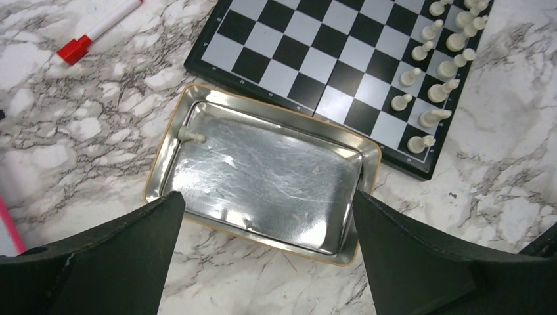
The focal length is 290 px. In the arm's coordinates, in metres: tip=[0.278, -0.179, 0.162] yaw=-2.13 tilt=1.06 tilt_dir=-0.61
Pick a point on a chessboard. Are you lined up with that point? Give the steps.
Chessboard: at (312, 56)
Spot straight below the gripper: (259, 204)
Offset right in the picture ~ 0.054 m
Offset up in the picture ~ 0.155 m
Picture right, in the arm's axes = (cos(yaw), sin(yaw)) = (cos(-2.13), sin(-2.13)) = (-0.531, -0.848)
Picture up, in the arm's axes = (-sin(yaw), cos(yaw)) = (0.848, -0.531)
Move = offset right * picture right + offset up * picture up = 0.054 * (-0.531, -0.848) + 0.155 * (0.848, -0.531) = (0.103, -0.128) m
New position = tip + move = (0.278, -0.179) + (0.103, -0.128) = (0.381, -0.307) m
Length of the move = sqrt(0.103**2 + (-0.128)**2) = 0.164 m
Lined up (within 0.02 m)? 0.164 >= 0.02, so no
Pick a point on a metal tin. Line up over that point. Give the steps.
Metal tin: at (267, 180)
Spot straight below the gripper: (259, 204)
Offset right in the picture ~ 0.008 m
Offset up in the picture ~ 0.024 m
Picture right, in the arm's axes = (cos(yaw), sin(yaw)) = (cos(-2.13), sin(-2.13)) = (-0.531, -0.848)
Picture up, in the arm's axes = (-sin(yaw), cos(yaw)) = (0.848, -0.531)
Move = offset right * picture right + offset up * picture up = 0.008 * (-0.531, -0.848) + 0.024 * (0.848, -0.531) = (0.016, -0.020) m
New position = tip + move = (0.278, -0.179) + (0.016, -0.020) = (0.294, -0.199) m
Length of the move = sqrt(0.016**2 + (-0.020)**2) = 0.026 m
Lined up before the move (within 0.02 m)? 0.026 >= 0.02, so no
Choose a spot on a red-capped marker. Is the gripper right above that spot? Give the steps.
Red-capped marker: at (72, 52)
Spot straight below the gripper: (259, 204)
Offset right in the picture ~ -0.189 m
Offset up in the picture ~ 0.152 m
Picture right, in the arm's axes = (cos(yaw), sin(yaw)) = (cos(-2.13), sin(-2.13)) = (-0.531, -0.848)
Picture up, in the arm's axes = (-sin(yaw), cos(yaw)) = (0.848, -0.531)
Move = offset right * picture right + offset up * picture up = -0.189 * (-0.531, -0.848) + 0.152 * (0.848, -0.531) = (0.229, 0.080) m
New position = tip + move = (0.278, -0.179) + (0.229, 0.080) = (0.507, -0.099) m
Length of the move = sqrt(0.229**2 + 0.080**2) = 0.243 m
Lined up (within 0.02 m)? 0.243 >= 0.02, so no
